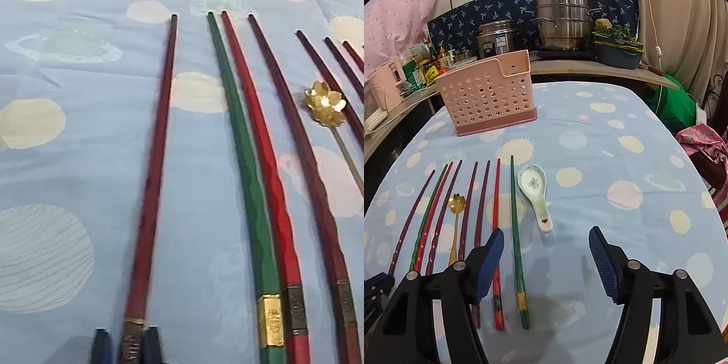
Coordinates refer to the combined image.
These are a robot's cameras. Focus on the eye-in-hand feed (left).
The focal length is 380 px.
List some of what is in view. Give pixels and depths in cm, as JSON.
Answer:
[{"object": "gold flower spoon", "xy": [325, 103], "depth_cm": 19.9}, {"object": "blue spotted tablecloth", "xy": [34, 188], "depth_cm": 15.0}]

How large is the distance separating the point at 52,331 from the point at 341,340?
0.366ft

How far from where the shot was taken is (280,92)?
8.21 inches

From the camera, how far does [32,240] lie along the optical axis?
5.38 inches

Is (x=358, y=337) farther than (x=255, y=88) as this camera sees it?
No

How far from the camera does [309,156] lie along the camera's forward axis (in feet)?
0.59

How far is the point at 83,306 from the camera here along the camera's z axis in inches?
4.92

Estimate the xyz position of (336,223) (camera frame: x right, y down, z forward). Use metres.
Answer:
(0.072, 0.017, 0.162)

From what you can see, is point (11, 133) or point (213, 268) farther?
point (11, 133)

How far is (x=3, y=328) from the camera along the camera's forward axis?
0.378ft

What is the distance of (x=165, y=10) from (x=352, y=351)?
0.769 feet

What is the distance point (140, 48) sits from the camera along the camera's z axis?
216mm

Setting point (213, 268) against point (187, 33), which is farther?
point (187, 33)

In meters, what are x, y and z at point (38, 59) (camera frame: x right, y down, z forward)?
(-0.081, -0.074, 0.201)

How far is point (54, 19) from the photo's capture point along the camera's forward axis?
8.99 inches

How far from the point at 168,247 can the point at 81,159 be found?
56 millimetres

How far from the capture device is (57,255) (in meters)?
0.14

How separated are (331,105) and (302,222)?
0.269 feet
